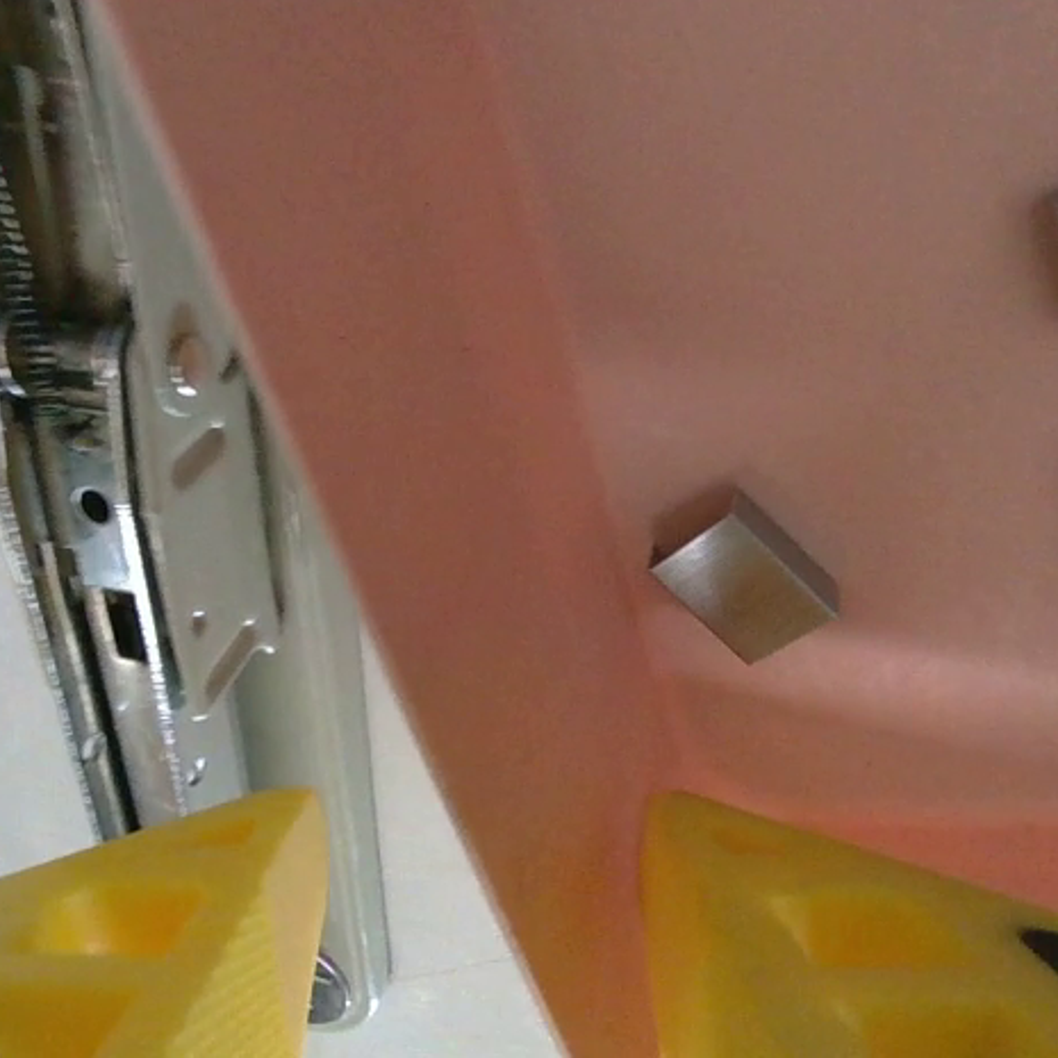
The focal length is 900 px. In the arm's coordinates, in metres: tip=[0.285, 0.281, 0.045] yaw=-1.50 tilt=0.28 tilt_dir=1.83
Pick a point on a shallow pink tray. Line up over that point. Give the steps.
Shallow pink tray: at (590, 244)
Where the gripper would land: (544, 657)
Gap right in the picture ≈ 0.003 m
Gap up in the picture ≈ 0.054 m
Picture right, in the arm's axes = (cos(yaw), sin(yaw)) = (cos(-1.50), sin(-1.50)) = (0.071, -0.997)
Picture up, in the arm's axes = (-sin(yaw), cos(yaw)) = (0.997, 0.071)
Move = gap right × picture right + gap up × picture up = 0.003 × (0.071, -0.997) + 0.054 × (0.997, 0.071) = (0.054, 0.001) m
Target = tip + move = (0.285, 0.281) + (0.054, 0.001) = (0.339, 0.282) m
Length of the move = √(0.054² + 0.001²) = 0.054 m
Lined up before moving (within 0.02 m)? 0.054 ≥ 0.02, so no
